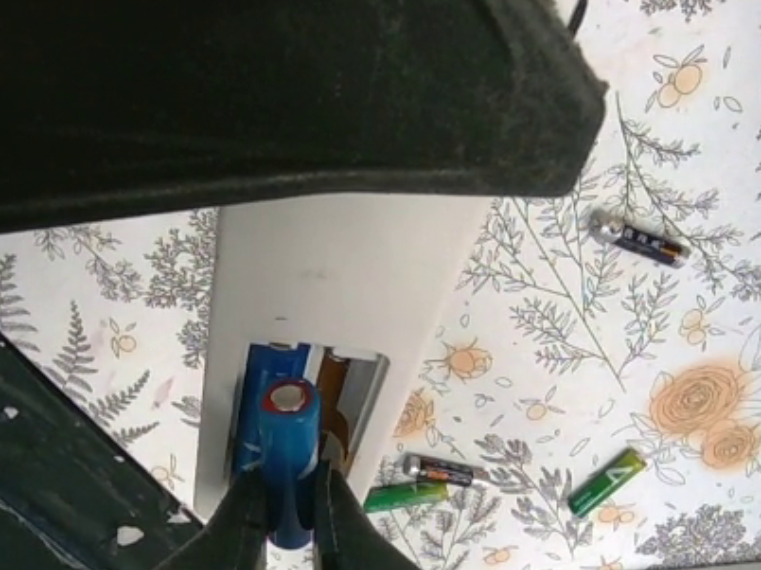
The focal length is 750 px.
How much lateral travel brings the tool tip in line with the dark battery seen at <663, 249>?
14.4 cm to the right

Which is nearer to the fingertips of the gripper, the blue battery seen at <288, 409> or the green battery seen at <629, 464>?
the blue battery

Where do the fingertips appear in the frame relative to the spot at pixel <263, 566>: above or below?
above

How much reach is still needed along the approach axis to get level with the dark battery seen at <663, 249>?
14.8 cm

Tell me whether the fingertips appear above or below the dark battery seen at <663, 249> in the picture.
below

